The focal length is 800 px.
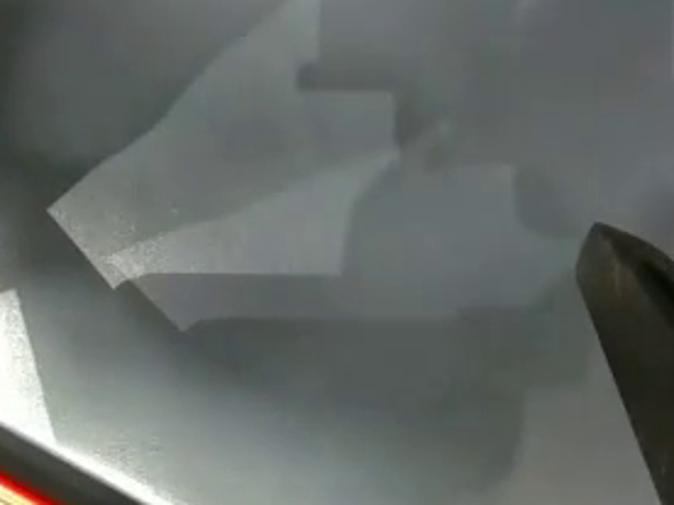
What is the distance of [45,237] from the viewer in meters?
0.14

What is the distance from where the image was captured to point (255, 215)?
14.7cm

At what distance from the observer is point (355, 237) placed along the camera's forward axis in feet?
0.49

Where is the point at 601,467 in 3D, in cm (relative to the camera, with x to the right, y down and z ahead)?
(4.8, 4.0, 15.8)

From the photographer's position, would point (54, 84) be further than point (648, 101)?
No

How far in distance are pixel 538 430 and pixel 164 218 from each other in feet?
0.26

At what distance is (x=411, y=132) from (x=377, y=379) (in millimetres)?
46

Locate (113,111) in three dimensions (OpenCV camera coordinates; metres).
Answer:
(-0.041, -0.026, 0.143)

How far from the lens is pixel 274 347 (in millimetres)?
147

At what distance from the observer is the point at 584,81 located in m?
0.16

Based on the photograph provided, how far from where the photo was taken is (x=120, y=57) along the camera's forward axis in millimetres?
143

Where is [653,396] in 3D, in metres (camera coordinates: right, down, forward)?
(0.041, 0.019, 0.114)

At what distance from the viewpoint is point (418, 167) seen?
0.502ft

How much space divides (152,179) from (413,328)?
5.5 cm

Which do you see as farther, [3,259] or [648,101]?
[648,101]

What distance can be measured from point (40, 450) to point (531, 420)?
0.09 metres

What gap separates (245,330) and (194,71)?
1.90 inches

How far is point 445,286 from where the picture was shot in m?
0.15

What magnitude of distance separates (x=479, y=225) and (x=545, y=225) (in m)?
0.01

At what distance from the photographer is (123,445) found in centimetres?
14.2
